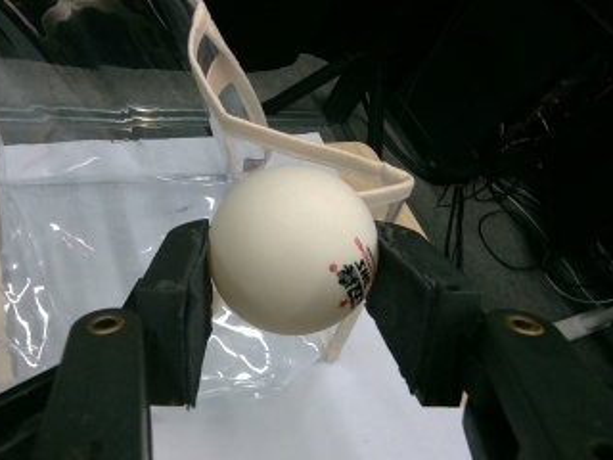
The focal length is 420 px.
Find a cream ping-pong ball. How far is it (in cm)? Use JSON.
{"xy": [292, 232], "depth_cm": 7.9}
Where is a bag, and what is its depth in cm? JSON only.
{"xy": [12, 223], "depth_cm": 32.8}
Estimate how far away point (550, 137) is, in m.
1.583
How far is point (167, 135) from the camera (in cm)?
42.8
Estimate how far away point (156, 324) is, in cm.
7.2
